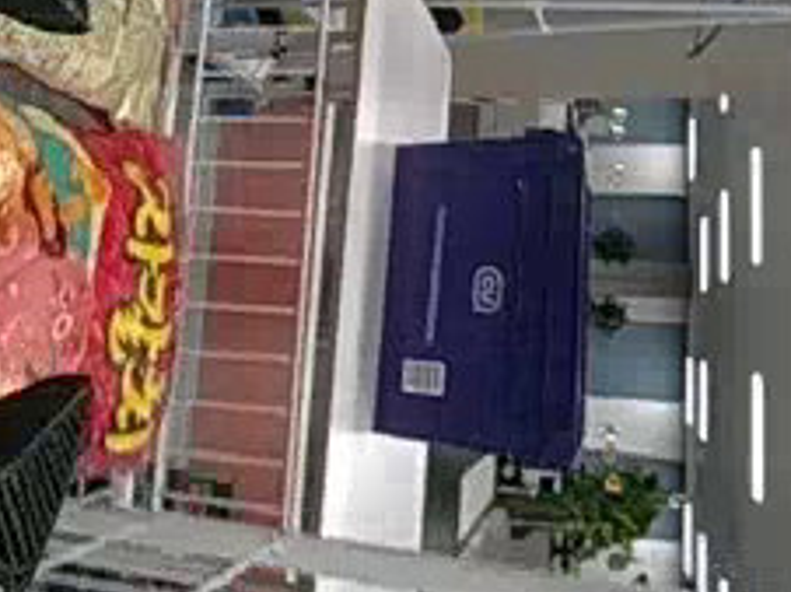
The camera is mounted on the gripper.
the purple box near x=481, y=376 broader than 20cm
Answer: yes
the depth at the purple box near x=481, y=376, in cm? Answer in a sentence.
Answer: The purple box near x=481, y=376 sits 119.9cm from the camera.
